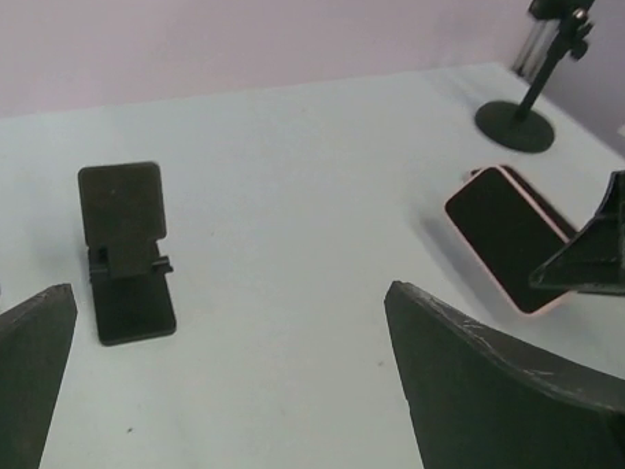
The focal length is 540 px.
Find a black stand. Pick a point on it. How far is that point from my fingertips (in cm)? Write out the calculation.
Where the fingertips would meet: at (230, 283), depth ≈ 14.9 cm
Black stand: at (121, 195), depth ≈ 44.0 cm
Forward = object depth - fingertip depth = 44.0 - 14.9 = 29.1 cm
Right of the fingertips ≈ -9.4 cm
Down from the fingertips ≈ -3.8 cm
Total distance = sqrt(forward^2 + right^2 + down^2) = sqrt(29.1^2 + (-9.4)^2 + (-3.8)^2) = 30.8 cm
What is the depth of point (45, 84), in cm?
66.1
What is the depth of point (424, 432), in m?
0.121
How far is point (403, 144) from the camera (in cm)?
72.6
